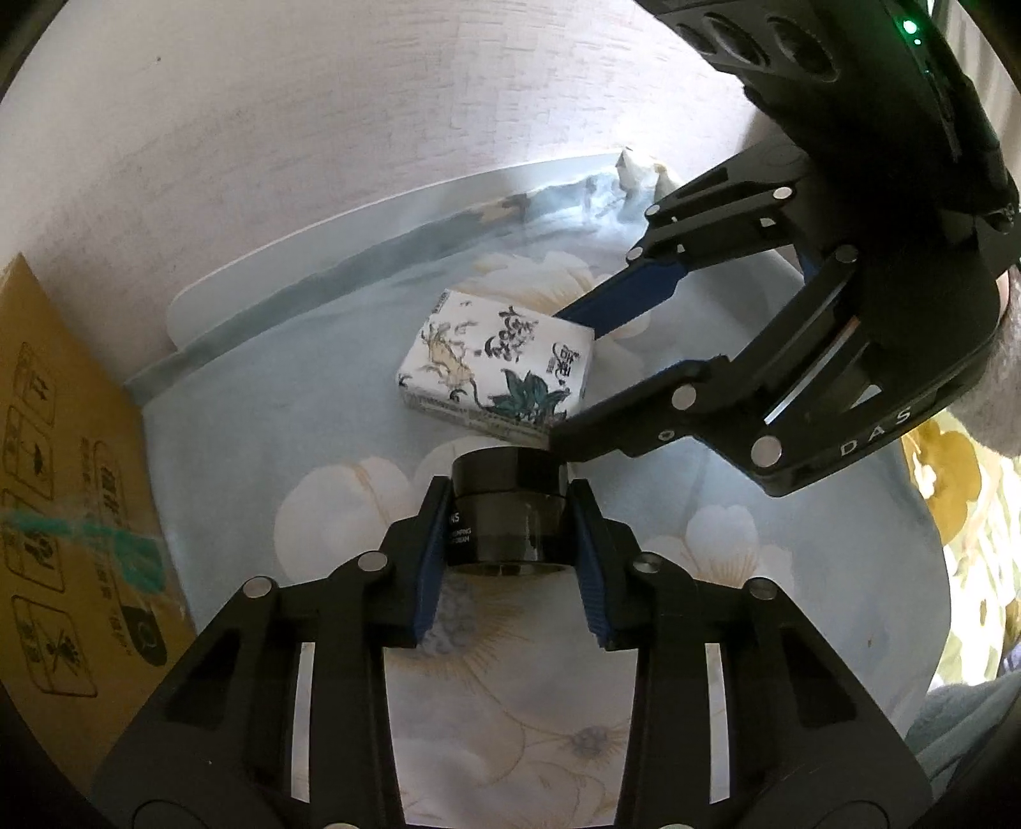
For a 2 in opening, is the cardboard box at pixel column 501, row 370 narrow enough? Yes or no?
Answer:
No
please estimate depth for the cardboard box at pixel column 501, row 370
(in inches) Reply in plain English.
Answer:
The distance between the camera and the cardboard box at pixel column 501, row 370 comes out to 5.8 in.
Estimate depth: the cloth at pixel column 285, row 444. (in inches) Reply in plain English.
Answer:
The scene depth at the cloth at pixel column 285, row 444 is 5.8 in.
